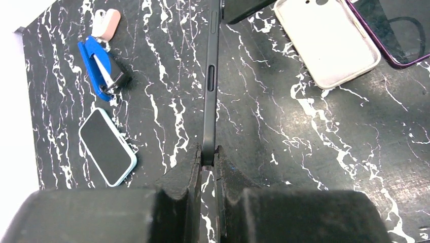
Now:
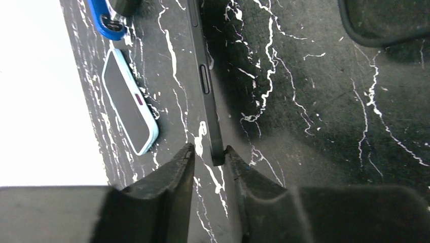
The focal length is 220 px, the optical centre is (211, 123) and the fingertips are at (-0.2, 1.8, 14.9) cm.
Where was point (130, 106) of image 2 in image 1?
[112, 146]
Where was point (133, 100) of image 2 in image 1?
[117, 140]
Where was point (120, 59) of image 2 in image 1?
[105, 115]
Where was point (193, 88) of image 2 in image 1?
[170, 126]
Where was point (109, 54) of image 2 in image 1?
[94, 111]
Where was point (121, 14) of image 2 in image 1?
[117, 84]
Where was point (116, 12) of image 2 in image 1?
[113, 83]
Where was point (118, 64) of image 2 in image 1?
[104, 117]
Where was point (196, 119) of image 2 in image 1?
[172, 143]
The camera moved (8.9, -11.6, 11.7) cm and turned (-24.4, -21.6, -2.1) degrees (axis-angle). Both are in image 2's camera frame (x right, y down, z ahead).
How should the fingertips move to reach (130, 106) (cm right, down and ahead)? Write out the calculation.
Same point in image 1: (112, 146)
Lens distortion: small
Corrected for the turn = (112, 146) rotated by (24.4, 21.6, 2.1) degrees = (201, 49)
Shift in x = 201 - 130 = 71 px
Pixels from centre = 201 - 211 = -10 px
Depth = (focal length * move right - pixels from centre * move ahead) / shift = (220 * 8.9 - (-10) * 11.7) / 71 = (1958 - (-117)) / 71 = 2075 / 71 = 29.2 cm
Right of the camera = (x - centre x) * depth / focal length = (130 - 211) * 29.2 / 220 = -10.8 cm
Down from the camera = (y - centre y) * depth / focal length = (106 - 123) * 29.2 / 220 = -2.3 cm
Offset = (right, down, depth) - fingertips = (-10.8, -2.3, 29.2) - (-0.2, 1.8, 14.9) = (-10.6, -4.1, 14.3) cm
Is that point where the fingertips would close? no
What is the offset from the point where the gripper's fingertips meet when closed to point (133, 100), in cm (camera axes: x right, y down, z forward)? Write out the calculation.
Same point in image 1: (117, 140)
Lens distortion: small
Corrected for the turn = (117, 140) rotated by (24.4, 21.6, 2.1) degrees = (205, 43)
Shift in x = 205 - 133 = 72 px
Pixels from centre = 205 - 211 = -6 px
Depth = (focal length * move right - pixels from centre * move ahead) / shift = (220 * 8.9 - (-6) * 11.7) / 72 = (1958 - (-70.2)) / 72 = 2028.2 / 72 = 28.2 cm
Right of the camera = (x - centre x) * depth / focal length = (133 - 211) * 28.2 / 220 = -10.0 cm
Down from the camera = (y - centre y) * depth / focal length = (100 - 123) * 28.2 / 220 = -2.9 cm
Offset = (right, down, depth) - fingertips = (-10.0, -2.9, 28.2) - (-0.2, 1.8, 14.9) = (-9.8, -4.7, 13.3) cm
Is that point where the fingertips would close? no
